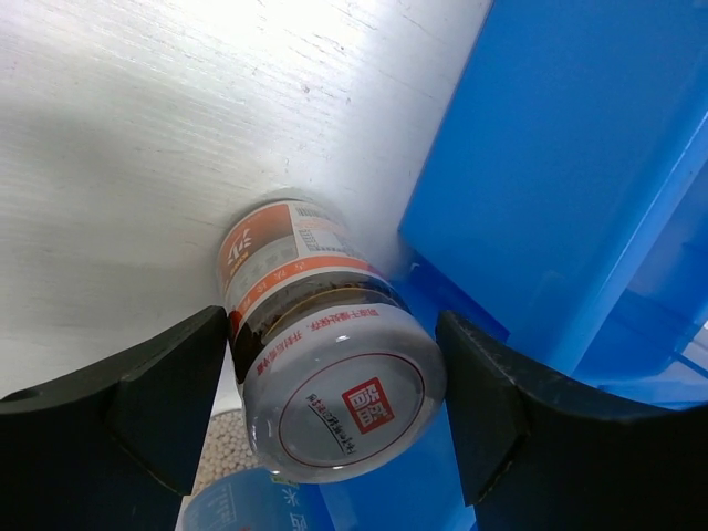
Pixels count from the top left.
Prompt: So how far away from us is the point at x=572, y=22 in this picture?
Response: Depth: 137 mm.

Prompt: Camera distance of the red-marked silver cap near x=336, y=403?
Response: The camera is 110 mm from the red-marked silver cap near x=336, y=403.

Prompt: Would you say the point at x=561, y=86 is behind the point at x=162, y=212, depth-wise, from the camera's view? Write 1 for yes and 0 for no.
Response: 0

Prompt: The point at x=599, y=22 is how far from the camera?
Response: Depth: 128 mm.

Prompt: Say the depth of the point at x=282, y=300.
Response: Maybe 119 mm.

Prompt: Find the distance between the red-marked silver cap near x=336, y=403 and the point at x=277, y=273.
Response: Around 42 mm.

